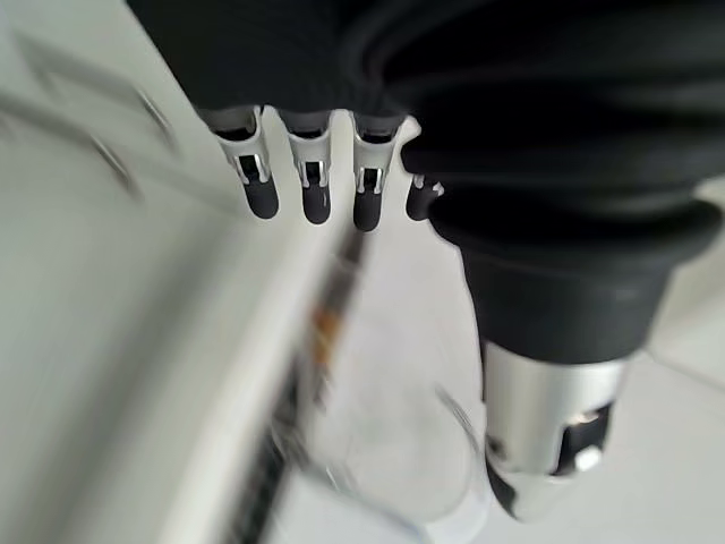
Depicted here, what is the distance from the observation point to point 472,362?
870 mm

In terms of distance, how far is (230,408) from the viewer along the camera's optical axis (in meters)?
0.259

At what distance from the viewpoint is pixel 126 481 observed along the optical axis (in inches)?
6.57

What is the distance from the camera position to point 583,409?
61 mm

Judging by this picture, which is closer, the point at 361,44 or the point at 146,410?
the point at 361,44

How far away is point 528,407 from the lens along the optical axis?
0.212ft

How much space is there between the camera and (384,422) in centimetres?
76.2

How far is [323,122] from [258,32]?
58 mm

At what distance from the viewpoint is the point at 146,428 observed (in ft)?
0.586

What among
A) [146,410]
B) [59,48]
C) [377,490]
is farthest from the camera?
[377,490]

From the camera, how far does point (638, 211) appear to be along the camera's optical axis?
0.150ft

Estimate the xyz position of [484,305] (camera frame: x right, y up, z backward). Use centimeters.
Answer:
(2.1, -0.2, -6.2)

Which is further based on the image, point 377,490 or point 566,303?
point 377,490

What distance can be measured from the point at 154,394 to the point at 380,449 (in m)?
0.626

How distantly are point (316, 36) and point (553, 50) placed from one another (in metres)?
0.037

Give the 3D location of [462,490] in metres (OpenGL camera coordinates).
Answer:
(0.201, -0.402, -0.718)

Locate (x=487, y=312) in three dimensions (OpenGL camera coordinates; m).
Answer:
(0.022, -0.003, -0.061)

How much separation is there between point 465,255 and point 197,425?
0.219m

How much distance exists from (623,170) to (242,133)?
0.117m

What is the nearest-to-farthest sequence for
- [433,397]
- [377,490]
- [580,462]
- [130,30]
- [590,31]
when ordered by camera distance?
[590,31] < [580,462] < [130,30] < [377,490] < [433,397]

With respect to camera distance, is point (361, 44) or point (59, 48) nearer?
point (361, 44)

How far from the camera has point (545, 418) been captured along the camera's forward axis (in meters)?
0.064

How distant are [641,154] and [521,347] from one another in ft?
0.104
